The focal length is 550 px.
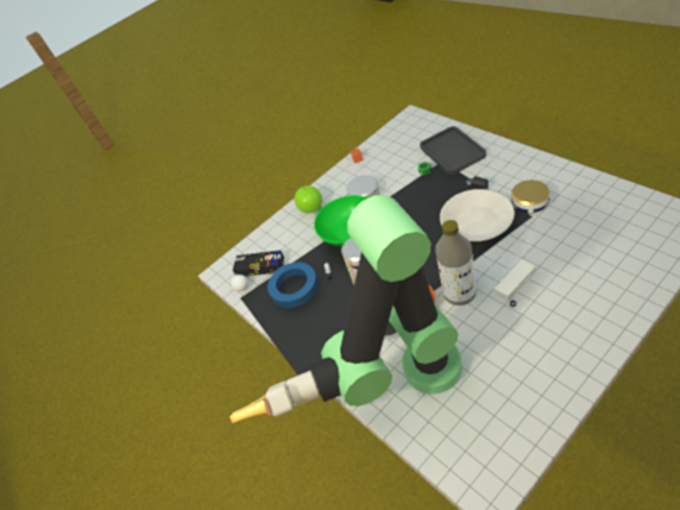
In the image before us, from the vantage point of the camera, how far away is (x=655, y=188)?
217.3cm

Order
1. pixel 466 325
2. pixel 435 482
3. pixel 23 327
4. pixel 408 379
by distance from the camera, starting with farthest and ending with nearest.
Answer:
pixel 23 327
pixel 466 325
pixel 408 379
pixel 435 482

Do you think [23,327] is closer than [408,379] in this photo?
No

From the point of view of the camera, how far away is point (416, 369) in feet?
3.374

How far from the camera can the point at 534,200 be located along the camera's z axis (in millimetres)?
1232

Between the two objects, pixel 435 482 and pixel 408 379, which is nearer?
pixel 435 482

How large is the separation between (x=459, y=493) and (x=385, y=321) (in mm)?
326

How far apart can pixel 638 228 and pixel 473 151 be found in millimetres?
461

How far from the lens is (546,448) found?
910 mm

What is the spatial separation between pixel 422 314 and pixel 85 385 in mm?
1845

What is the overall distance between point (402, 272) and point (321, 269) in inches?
21.84

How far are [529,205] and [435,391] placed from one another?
49.7 centimetres

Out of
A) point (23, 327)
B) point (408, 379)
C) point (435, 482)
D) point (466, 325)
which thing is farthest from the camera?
point (23, 327)

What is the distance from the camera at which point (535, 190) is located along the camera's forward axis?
4.101 feet

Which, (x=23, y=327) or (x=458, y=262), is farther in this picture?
(x=23, y=327)

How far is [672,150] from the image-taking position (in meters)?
2.285

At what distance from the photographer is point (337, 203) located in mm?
1387

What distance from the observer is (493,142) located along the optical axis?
1454 millimetres

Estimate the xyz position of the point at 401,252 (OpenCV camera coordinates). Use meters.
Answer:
(0.083, -0.003, 0.737)

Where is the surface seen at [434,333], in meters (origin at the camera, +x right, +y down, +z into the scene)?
(0.156, 0.129, 0.897)

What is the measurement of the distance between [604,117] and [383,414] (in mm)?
2123

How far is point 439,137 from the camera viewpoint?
1518mm

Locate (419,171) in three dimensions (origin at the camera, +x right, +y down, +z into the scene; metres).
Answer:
(0.211, -0.221, 1.438)
